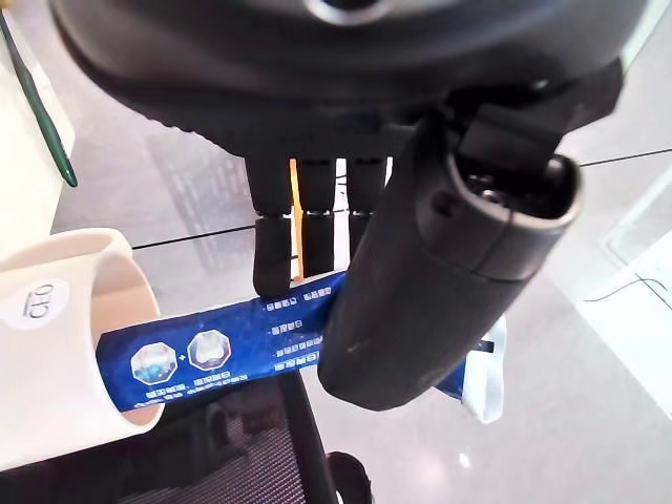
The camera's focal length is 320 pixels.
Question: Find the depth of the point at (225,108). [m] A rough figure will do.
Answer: 0.05 meters.

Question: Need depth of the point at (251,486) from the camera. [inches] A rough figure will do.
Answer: 14 inches.

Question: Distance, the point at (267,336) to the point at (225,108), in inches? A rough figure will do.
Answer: 3 inches.

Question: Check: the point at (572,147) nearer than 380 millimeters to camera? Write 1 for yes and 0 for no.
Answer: 0

